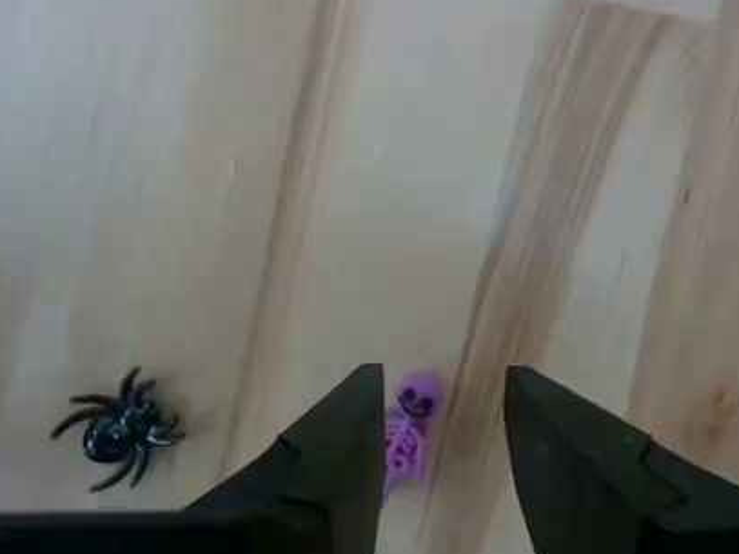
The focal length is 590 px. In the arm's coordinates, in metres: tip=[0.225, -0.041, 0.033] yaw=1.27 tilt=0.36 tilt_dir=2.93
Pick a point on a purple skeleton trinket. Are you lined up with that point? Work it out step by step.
Purple skeleton trinket: pixel (411, 433)
Spot straight below the gripper: (438, 364)
Error right in the image ~ -0.007 m
Error up in the image ~ -0.018 m
Image right, in the arm's axes = (cos(yaw), sin(yaw)) = (cos(1.27), sin(1.27)) = (0.296, 0.955)
Image up, in the arm's axes = (-sin(yaw), cos(yaw)) = (-0.955, 0.296)
Move = error right * image right + error up * image up = -0.007 * (0.296, 0.955) + (-0.018) * (-0.955, 0.296) = (0.015, -0.012) m
Goal = tip + move = (0.225, -0.041) + (0.015, -0.012) = (0.240, -0.053) m
Distance to move = sqrt(0.015**2 + (-0.012)**2) = 0.019 m
Lined up (within 0.02 m)? 0.019 < 0.02, so yes
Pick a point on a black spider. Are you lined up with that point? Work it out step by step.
Black spider: pixel (120, 424)
Spot straight below the gripper: (438, 364)
Error right in the image ~ -0.083 m
Error up in the image ~ -0.016 m
Image right, in the arm's axes = (cos(yaw), sin(yaw)) = (cos(1.27), sin(1.27)) = (0.296, 0.955)
Image up, in the arm's axes = (-sin(yaw), cos(yaw)) = (-0.955, 0.296)
Move = error right * image right + error up * image up = -0.083 * (0.296, 0.955) + (-0.016) * (-0.955, 0.296) = (-0.009, -0.084) m
Goal = tip + move = (0.225, -0.041) + (-0.009, -0.084) = (0.216, -0.125) m
Distance to move = sqrt((-0.009)**2 + (-0.084)**2) = 0.084 m
Lined up (within 0.02 m)? 0.084 >= 0.02, so no
